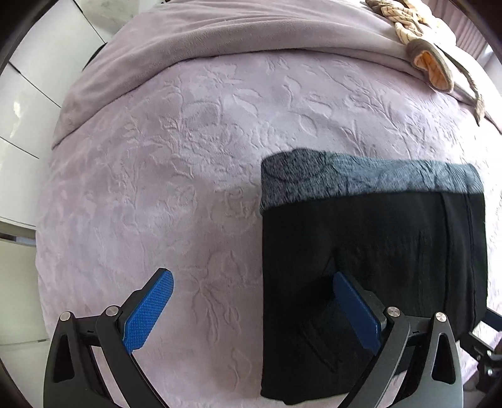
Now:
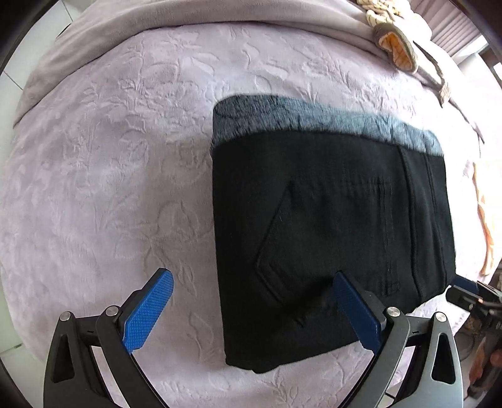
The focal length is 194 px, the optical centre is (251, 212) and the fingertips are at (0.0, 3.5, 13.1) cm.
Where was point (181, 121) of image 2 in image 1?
[228, 169]
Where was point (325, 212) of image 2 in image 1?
[367, 272]
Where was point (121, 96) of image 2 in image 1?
[164, 136]
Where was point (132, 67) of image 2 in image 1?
[172, 104]
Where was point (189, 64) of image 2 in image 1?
[231, 102]
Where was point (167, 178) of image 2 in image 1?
[216, 226]
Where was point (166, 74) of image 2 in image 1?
[209, 114]
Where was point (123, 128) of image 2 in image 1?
[169, 171]
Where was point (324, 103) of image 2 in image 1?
[369, 143]
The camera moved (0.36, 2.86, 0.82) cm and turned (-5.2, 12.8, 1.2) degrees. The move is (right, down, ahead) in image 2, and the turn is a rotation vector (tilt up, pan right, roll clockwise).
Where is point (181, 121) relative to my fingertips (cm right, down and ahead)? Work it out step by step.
In image 1: (228, 169)
Lens distortion: too large to triangulate
Estimated depth ≈ 15.9 cm
Right of the camera ≈ -6.5 cm
Down from the camera ≈ -8.5 cm
From the fingertips = (right, down, depth) - fingertips = (-6.5, -8.5, 15.9) - (0.0, 3.5, 13.1) = (-6.5, -12.0, 2.8) cm
Would the fingertips close on that exact spot? no
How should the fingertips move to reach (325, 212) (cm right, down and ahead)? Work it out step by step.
In image 1: (367, 272)
Lens distortion: too large to triangulate
Estimated depth ≈ 12.6 cm
Right of the camera ≈ 5.1 cm
Down from the camera ≈ 0.0 cm
From the fingertips = (right, down, depth) - fingertips = (5.1, 0.0, 12.6) - (0.0, 3.5, 13.1) = (5.1, -3.5, -0.5) cm
Would the fingertips close on that exact spot? no
